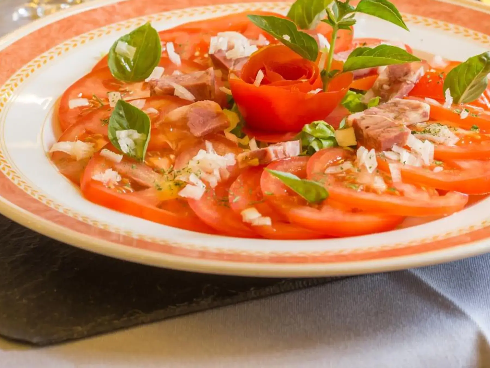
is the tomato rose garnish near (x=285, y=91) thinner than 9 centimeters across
Yes
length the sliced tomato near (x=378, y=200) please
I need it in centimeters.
About 5.9 centimeters
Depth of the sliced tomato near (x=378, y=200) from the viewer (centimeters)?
About 53.0 centimeters
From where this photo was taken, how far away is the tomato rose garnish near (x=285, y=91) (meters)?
About 0.575 meters
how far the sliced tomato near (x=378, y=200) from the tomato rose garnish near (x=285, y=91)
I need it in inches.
About 2.7 inches
